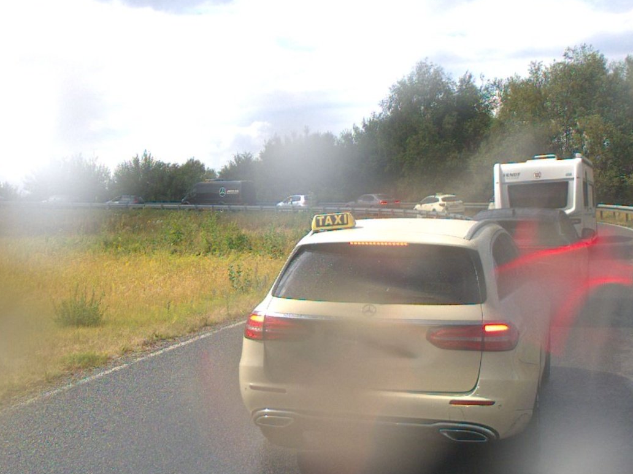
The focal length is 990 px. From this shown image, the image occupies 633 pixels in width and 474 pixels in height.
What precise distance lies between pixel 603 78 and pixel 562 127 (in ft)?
13.9

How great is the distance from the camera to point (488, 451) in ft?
17.6

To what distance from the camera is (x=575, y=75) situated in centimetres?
7484

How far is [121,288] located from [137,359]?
27.7 feet

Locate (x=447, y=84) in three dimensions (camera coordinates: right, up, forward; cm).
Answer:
(1041, 1167, 7998)

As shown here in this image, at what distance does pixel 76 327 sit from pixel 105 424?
23.0 feet

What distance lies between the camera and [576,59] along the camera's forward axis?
73.7m

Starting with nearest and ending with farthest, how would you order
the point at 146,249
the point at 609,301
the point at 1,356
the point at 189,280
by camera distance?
the point at 1,356, the point at 609,301, the point at 189,280, the point at 146,249

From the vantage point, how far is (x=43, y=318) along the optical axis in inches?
587

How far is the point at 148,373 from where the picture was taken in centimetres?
949

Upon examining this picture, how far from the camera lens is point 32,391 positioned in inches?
343

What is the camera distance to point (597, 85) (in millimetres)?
72004

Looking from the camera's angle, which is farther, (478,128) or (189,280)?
(478,128)

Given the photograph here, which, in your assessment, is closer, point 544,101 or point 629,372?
point 629,372

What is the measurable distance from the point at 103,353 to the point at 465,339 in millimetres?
6165

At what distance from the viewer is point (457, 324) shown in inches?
219

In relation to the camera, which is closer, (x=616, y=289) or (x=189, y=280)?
(x=616, y=289)

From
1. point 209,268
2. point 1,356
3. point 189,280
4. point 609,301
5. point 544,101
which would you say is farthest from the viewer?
point 544,101

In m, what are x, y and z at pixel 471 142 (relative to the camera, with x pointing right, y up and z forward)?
(12.25, 7.17, 79.47)

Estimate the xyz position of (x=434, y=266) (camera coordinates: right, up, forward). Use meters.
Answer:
(0.67, -0.16, 5.72)

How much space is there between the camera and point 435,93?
7987cm

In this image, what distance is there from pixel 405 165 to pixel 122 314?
202 ft

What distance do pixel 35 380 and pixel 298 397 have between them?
4216 millimetres
